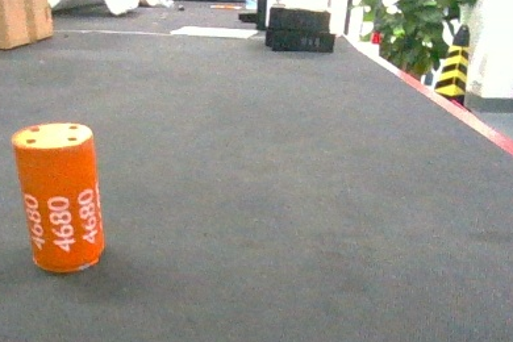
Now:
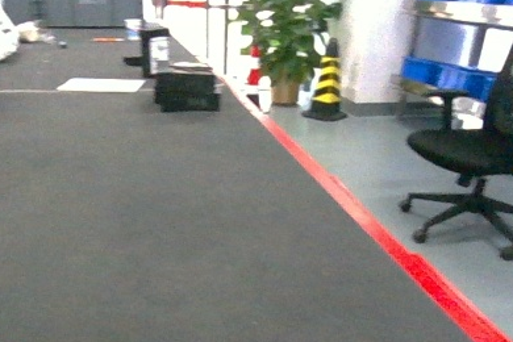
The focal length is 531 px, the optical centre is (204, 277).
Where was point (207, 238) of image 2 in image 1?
[305, 132]
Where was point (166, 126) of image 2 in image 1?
[274, 60]
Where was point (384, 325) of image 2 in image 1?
[503, 206]
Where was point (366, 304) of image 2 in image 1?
[482, 190]
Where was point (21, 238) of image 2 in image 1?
[116, 119]
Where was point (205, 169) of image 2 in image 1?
[312, 88]
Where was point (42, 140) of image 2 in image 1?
[150, 62]
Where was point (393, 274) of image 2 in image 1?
out of view
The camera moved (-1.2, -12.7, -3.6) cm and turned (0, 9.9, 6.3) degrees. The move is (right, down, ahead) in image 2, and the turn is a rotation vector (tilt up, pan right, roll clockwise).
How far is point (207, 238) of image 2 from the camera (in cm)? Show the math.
In image 1: (305, 132)
Lens distortion: small
With the camera's turn undone = (305, 132) rotated by (0, -9.9, -6.3) degrees = (196, 129)
Shift in y = 129 − 238 = -109 px
Pixels from centre = 129 − 277 = -148 px
Depth = (focal length × move down − pixels from centre × move ahead) / shift = (531 × (-12.7) − (-148) × (-3.6)) / (-109) = (-6743.7 − 532.8) / (-109) = -7276.5 / (-109) = 66.8 cm
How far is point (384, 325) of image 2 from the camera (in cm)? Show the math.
In image 1: (503, 206)
Lens distortion: small
With the camera's turn undone = (503, 206) rotated by (0, -9.9, -6.3) degrees = (383, 186)
Shift in y = 186 − 325 = -139 px
Pixels from centre = 186 − 277 = -91 px
Depth = (focal length × move down − pixels from centre × move ahead) / shift = (531 × (-12.7) − (-91) × (-3.6)) / (-139) = (-6743.7 − 327.6) / (-139) = -7071.3 / (-139) = 50.9 cm
